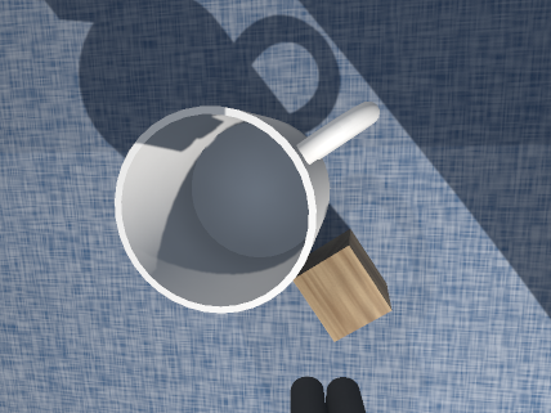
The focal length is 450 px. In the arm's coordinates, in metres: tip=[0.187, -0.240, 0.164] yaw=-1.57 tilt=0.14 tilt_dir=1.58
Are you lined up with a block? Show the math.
Block: pixel (343, 286)
Where the gripper would land: (338, 292)
Error right in the image ≈ 0.002 m
Error up in the image ≈ 0.004 m
Image right, in the arm's axes = (cos(yaw), sin(yaw)) = (cos(-1.57), sin(-1.57)) = (0.001, -1.000)
Image up, in the arm's axes = (-sin(yaw), cos(yaw)) = (1.000, 0.001)
Move = error right × image right + error up × image up = 0.002 × (0.001, -1.000) + 0.004 × (1.000, 0.001) = (0.004, -0.002) m
New position = tip + move = (0.187, -0.240) + (0.004, -0.002) = (0.191, -0.242) m
Distance to move = √(0.004² + (-0.002)²) = 0.004 m
Lined up (within 0.02 m)? 0.004 < 0.02, so yes
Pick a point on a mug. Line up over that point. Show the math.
Mug: pixel (227, 202)
Where the gripper would land: (338, 292)
Error right in the image ≈ -0.068 m
Error up in the image ≈ 0.038 m
Image right, in the arm's axes = (cos(yaw), sin(yaw)) = (cos(-1.57), sin(-1.57)) = (0.001, -1.000)
Image up, in the arm's axes = (-sin(yaw), cos(yaw)) = (1.000, 0.001)
Move = error right × image right + error up × image up = -0.068 × (0.001, -1.000) + 0.038 × (1.000, 0.001) = (0.038, 0.068) m
New position = tip + move = (0.187, -0.240) + (0.038, 0.068) = (0.225, -0.172) m
Distance to move = √(0.038² + 0.068²) = 0.078 m
Lined up before moving (within 0.02 m)? 0.078 ≥ 0.02, so no
